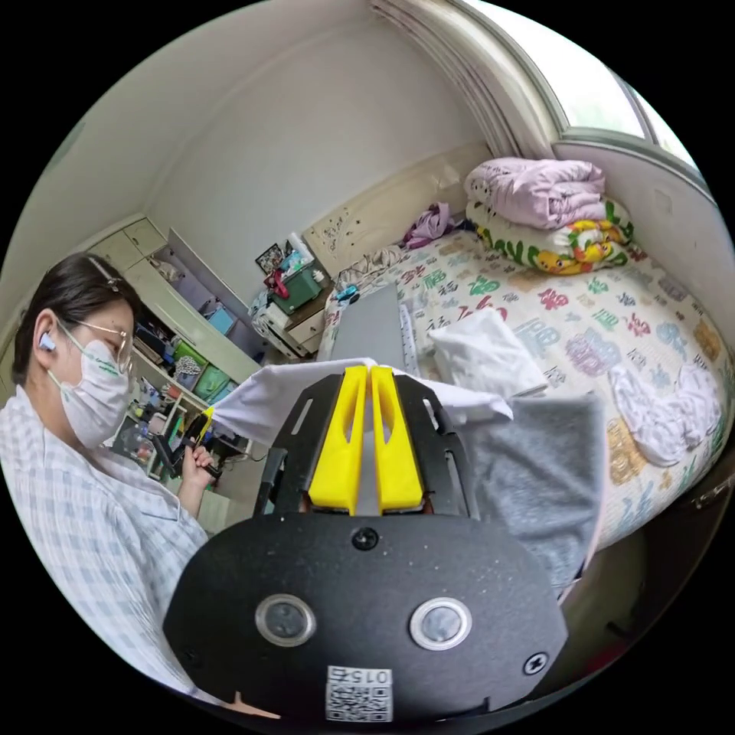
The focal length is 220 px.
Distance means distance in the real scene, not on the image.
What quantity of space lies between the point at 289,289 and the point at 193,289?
171.4 cm

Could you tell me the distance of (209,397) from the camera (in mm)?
1973

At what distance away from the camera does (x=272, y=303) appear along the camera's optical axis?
206.7 cm

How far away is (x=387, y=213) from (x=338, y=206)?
1.580ft

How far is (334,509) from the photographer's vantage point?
0.195 ft

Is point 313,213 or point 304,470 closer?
point 304,470

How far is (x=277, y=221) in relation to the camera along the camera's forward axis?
1.811m

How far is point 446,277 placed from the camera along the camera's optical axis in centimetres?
106.2

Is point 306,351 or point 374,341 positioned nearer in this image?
point 374,341

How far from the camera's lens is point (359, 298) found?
4.961 ft

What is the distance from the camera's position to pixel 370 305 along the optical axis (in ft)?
4.369

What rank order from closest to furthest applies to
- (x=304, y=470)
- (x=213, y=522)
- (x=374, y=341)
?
(x=304, y=470)
(x=374, y=341)
(x=213, y=522)

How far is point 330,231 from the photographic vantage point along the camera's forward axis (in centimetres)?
184.5

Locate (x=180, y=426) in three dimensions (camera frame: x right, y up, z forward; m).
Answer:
(-1.757, -0.473, 1.523)

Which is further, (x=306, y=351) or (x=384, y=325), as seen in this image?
(x=306, y=351)

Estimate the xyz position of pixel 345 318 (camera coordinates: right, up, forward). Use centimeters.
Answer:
(-15.5, 37.7, 141.1)

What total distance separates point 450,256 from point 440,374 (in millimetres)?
929

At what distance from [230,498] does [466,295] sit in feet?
8.431

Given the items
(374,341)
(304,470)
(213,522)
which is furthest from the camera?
(213,522)

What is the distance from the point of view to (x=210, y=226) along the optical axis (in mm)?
1722

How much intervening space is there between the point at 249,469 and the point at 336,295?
1.826 metres

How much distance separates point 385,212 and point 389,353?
162.0 cm

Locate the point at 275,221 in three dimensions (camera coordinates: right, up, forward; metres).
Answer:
(-0.983, 1.610, 1.807)
